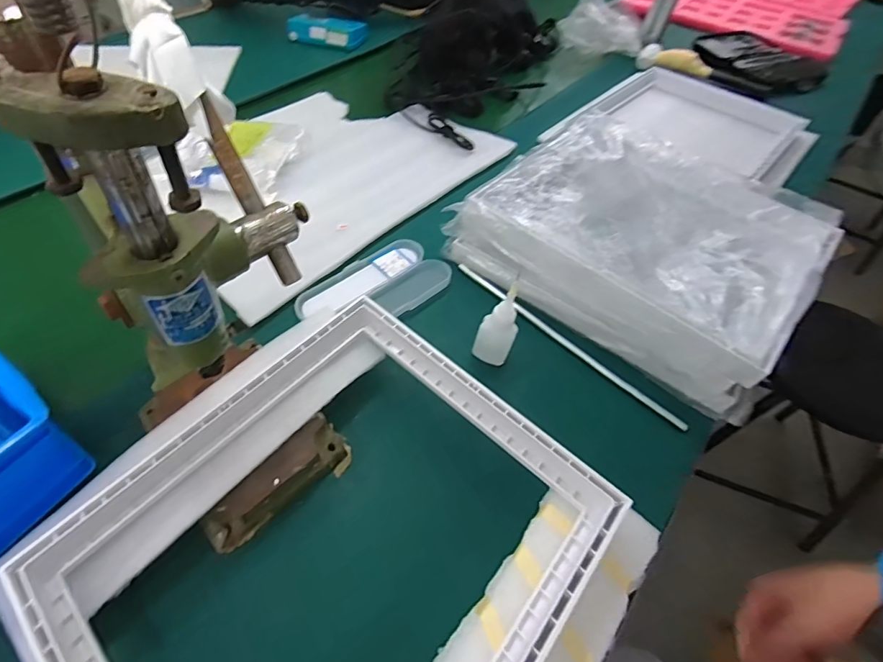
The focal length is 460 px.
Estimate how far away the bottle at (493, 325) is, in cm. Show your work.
Endpoints: (516, 281), (485, 363)
Actual size ≈ 8.5 cm
Size in pixels = √((516 - 485)² + (363 - 281)²) = 88 px
Distance = focal length · actual size / size in pixels = 460 · 8.5 / 88 = 44.4 cm
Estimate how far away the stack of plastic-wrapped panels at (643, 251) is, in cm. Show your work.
Endpoints: (471, 192), (770, 370)
Actual size ≈ 41.9 cm
Size in pixels = √((770 - 471)² + (370 - 192)²) = 348 px
Distance = focal length · actual size / size in pixels = 460 · 41.9 / 348 = 55.4 cm
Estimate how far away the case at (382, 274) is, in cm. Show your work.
Endpoints: (298, 318), (424, 252)
Actual size ≈ 16.5 cm
Size in pixels = √((424 - 298)² + (318 - 252)²) = 142 px
Distance = focal length · actual size / size in pixels = 460 · 16.5 / 142 = 53.5 cm
